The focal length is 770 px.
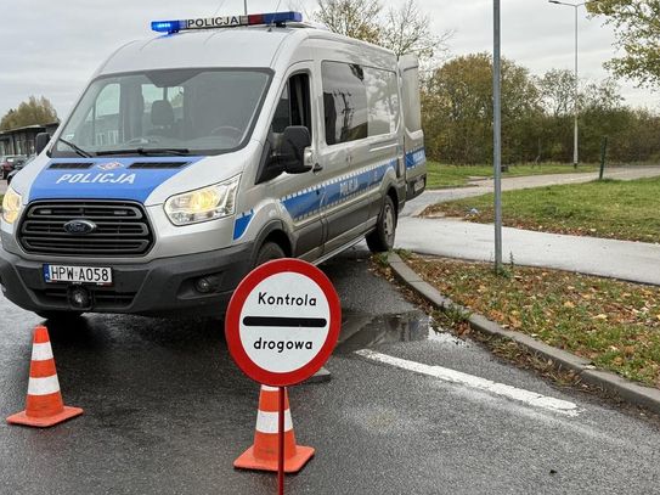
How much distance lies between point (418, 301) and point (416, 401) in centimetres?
295

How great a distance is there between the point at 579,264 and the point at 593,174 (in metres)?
29.2

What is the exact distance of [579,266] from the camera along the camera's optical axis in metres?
9.34

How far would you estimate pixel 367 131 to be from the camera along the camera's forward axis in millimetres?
9071

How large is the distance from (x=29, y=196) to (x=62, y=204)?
1.17ft

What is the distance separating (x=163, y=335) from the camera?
22.0 feet

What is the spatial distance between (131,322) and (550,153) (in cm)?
5954

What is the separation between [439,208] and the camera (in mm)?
16644

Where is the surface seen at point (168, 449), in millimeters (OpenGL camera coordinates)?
(-903, -1127, -4275)

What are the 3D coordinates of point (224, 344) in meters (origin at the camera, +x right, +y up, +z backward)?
(-0.88, -0.81, -6.37)

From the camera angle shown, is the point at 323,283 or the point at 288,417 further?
the point at 288,417

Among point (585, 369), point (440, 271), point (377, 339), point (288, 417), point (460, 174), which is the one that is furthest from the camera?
point (460, 174)

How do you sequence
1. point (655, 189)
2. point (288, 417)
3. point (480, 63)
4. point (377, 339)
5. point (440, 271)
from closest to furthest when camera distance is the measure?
1. point (288, 417)
2. point (377, 339)
3. point (440, 271)
4. point (655, 189)
5. point (480, 63)

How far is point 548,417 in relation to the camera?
478cm

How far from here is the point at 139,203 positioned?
18.2 feet

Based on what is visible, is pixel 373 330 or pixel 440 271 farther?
pixel 440 271

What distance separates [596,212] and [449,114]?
156ft

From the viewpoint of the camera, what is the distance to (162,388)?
17.5 ft

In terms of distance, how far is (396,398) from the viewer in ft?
16.8

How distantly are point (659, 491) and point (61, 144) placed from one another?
541 cm

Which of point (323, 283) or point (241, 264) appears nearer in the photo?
point (323, 283)

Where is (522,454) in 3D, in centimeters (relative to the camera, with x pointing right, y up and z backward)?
(104, -112, -423)

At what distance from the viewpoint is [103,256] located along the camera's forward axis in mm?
5657
